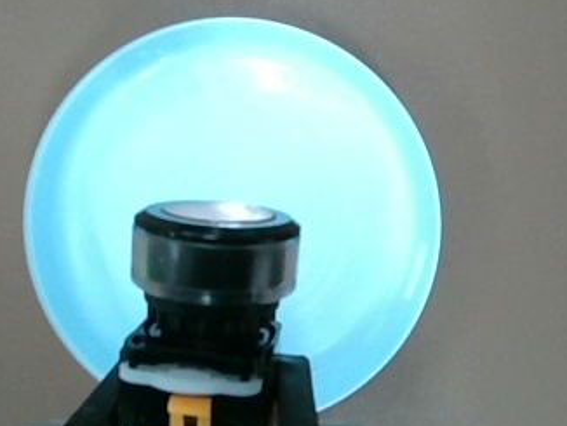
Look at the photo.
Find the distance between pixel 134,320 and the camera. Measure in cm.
Maybe 32.0 centimetres.
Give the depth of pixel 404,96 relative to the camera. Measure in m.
Roughly 0.315 metres from the viewpoint.
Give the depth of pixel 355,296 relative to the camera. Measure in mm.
Depth: 320 millimetres.
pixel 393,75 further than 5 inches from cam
Yes
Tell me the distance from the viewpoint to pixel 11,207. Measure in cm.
31.6 centimetres or so.
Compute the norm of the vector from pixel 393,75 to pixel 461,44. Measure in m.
Somewhere around 0.034 metres.
